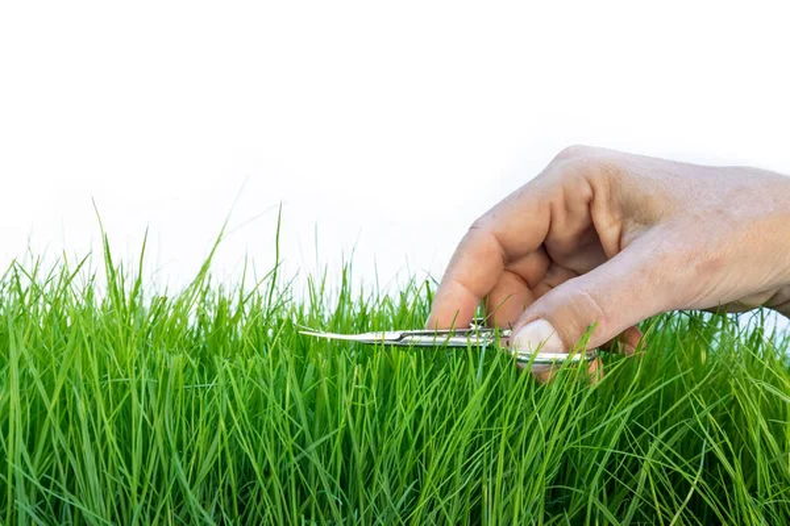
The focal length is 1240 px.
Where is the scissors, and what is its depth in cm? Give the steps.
Pixel: (458, 339)
Endpoints: (300, 332), (595, 355)
Span in the image = sqrt((595 - 300)**2 + (355 - 332)**2) = 296 px
Actual span ~ 9.2 cm
Distance = focal length * actual span / span in the image = 1240 * 9.2 / 296 = 38.5 cm
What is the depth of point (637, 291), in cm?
39.1
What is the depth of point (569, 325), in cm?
38.4
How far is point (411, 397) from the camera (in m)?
0.35
